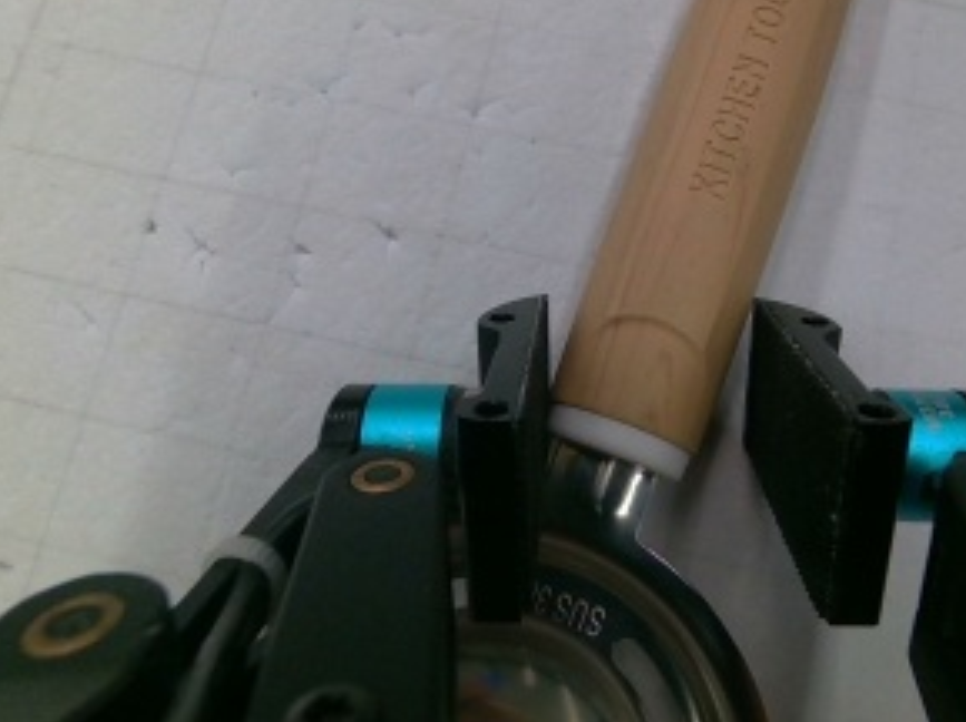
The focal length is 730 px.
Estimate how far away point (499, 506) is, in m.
0.070
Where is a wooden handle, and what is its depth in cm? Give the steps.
Location: (710, 175)
Edges: (636, 154), (784, 206)
Size in the image = √((784 - 636)² + (206 - 154)²) = 157 px
True size ≈ 2.2 cm
Distance from the camera = focal length × true size / size in the image = 730 × 2.2 / 157 = 10.2 cm
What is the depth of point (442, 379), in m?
0.112
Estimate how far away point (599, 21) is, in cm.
12.4
